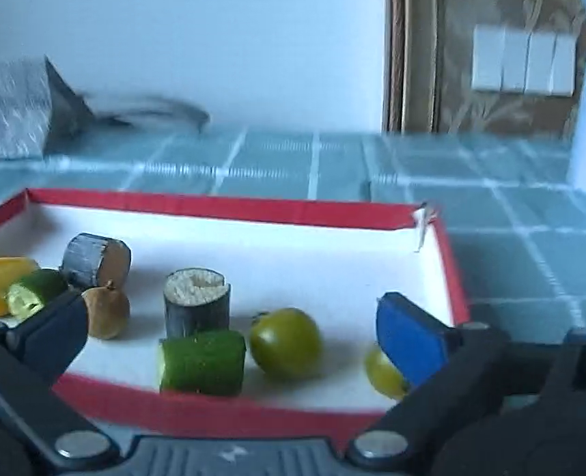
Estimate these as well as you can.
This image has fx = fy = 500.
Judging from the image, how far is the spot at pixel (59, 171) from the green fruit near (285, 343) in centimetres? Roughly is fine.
distance from the spot at pixel (59, 171) to the green fruit near (285, 343) is roughly 39 centimeters

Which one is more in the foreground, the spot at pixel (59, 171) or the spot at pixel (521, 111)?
Of the spot at pixel (59, 171) and the spot at pixel (521, 111), the one in front from the camera's view is the spot at pixel (59, 171).

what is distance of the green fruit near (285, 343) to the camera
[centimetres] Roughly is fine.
The camera is separated from the green fruit near (285, 343) by 24 centimeters.

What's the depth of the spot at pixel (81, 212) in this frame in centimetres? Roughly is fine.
The estimated depth of the spot at pixel (81, 212) from the camera is 38 centimeters.

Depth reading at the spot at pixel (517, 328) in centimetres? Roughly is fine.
Relative to the camera, the spot at pixel (517, 328) sits at a depth of 28 centimeters.

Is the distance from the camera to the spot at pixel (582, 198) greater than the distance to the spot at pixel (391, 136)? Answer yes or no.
No.

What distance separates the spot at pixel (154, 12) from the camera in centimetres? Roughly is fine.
Looking through the camera, the spot at pixel (154, 12) is about 72 centimeters away.

